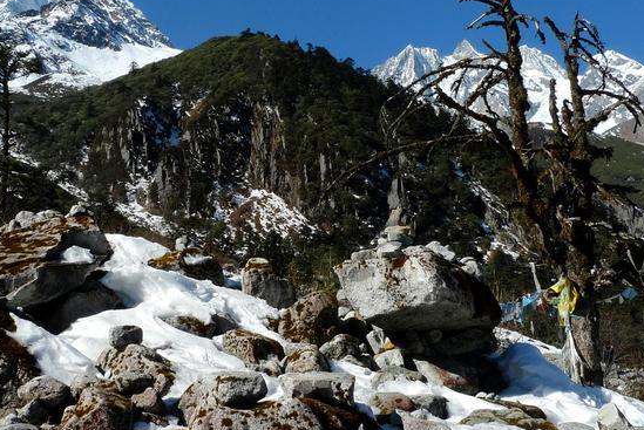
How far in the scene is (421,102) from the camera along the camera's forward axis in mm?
10590

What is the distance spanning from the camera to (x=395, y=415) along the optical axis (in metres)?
6.80

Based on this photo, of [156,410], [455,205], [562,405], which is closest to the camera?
[156,410]

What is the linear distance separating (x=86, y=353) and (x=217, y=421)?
10.7 feet

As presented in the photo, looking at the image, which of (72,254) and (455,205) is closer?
(72,254)

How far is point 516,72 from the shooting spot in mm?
9957

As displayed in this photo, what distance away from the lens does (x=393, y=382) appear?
8.04 meters

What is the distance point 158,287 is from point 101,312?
3.43 feet

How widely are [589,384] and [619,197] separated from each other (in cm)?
308

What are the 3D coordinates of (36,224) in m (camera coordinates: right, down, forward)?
(-5.05, 0.17, 10.40)

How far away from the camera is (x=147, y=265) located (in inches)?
403

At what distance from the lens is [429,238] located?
227ft

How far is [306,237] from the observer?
74.7 metres

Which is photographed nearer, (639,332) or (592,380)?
(592,380)

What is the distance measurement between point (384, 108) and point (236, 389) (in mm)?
5293

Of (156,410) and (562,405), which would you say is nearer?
(156,410)

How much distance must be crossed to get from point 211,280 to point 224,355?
3192mm

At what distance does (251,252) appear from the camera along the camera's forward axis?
48.6 m

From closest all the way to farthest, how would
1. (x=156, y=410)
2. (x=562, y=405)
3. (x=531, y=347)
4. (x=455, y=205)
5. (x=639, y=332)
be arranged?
(x=156, y=410)
(x=562, y=405)
(x=531, y=347)
(x=639, y=332)
(x=455, y=205)

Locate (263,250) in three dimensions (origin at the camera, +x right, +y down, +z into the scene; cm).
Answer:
(-452, 265, 4605)

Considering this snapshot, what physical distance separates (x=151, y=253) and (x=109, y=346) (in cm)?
331

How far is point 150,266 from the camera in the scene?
10.4 metres

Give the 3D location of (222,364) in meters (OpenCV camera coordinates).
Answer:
(-1.28, 1.90, 7.71)
